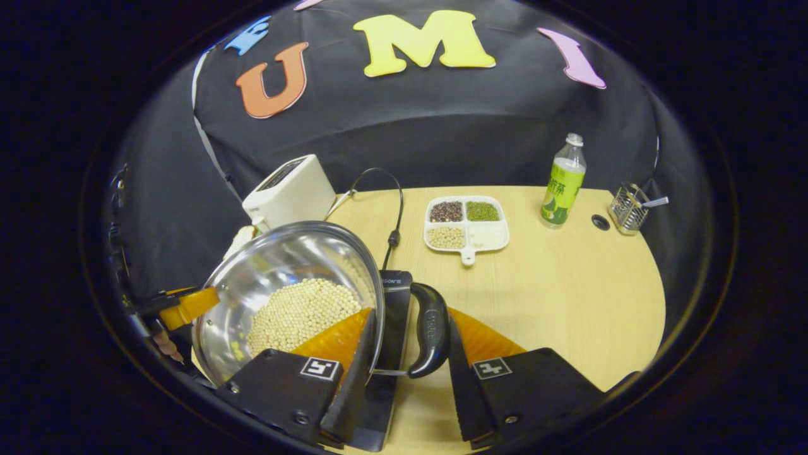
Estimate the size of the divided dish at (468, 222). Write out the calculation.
Real size: about 16.5 cm
Opposite edges: (423, 230), (509, 230)
Size in the image = 509 - 423 = 86 px
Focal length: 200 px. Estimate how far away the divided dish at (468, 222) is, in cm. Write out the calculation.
Distance = focal length * real size / size in the image = 200 * 16.5 / 86 = 38.4 cm
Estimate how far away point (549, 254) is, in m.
0.301
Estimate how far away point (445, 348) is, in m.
0.096
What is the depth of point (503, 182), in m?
0.565
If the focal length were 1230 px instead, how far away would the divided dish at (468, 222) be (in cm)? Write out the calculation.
Distance = focal length * real size / size in the image = 1230 * 16.5 / 86 = 236.0 cm
